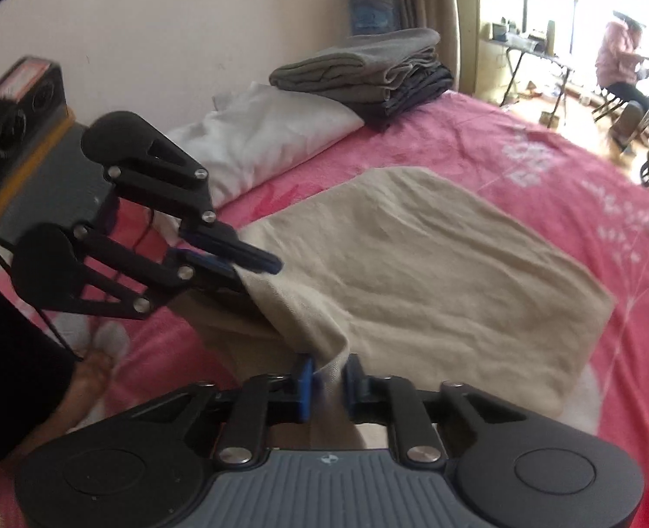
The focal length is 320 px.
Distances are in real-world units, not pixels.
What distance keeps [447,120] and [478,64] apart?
1455 mm

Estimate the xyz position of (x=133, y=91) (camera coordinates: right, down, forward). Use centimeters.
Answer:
(-66.8, -61.8, 86.7)

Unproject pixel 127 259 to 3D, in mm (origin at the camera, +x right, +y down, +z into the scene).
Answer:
(-93, -4, 133)

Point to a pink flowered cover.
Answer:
(549, 170)

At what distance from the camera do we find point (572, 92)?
1777mm

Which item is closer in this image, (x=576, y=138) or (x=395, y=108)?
(x=395, y=108)

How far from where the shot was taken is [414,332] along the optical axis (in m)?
0.181

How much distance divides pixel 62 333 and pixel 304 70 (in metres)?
0.493

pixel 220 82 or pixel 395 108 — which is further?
pixel 220 82

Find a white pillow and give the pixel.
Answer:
(268,139)

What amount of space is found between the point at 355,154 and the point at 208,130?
7.77 inches

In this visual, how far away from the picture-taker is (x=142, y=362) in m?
0.224

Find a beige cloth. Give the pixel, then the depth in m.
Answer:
[419,282], 0.200 m

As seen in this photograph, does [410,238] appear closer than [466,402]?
No

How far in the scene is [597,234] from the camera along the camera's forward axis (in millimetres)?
248

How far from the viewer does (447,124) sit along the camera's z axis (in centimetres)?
42.1

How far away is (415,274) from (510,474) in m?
0.168

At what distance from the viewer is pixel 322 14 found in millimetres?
1121

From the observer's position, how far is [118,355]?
24.1cm

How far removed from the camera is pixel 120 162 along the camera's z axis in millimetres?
149
